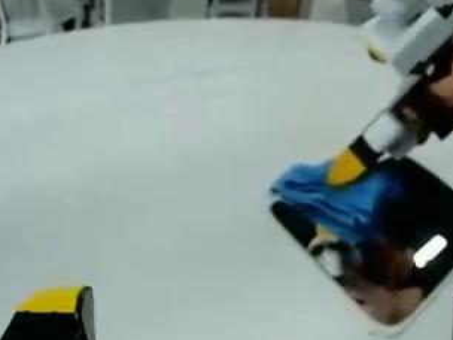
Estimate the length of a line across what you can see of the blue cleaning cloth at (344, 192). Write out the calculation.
Real size ≈ 9.6 cm
Opposite edges: (296, 165), (379, 213)
Apparent size = √((379 - 296)² + (213 - 165)²) = 96 px
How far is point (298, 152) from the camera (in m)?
0.40
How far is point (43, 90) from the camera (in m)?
0.50
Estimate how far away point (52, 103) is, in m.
0.46
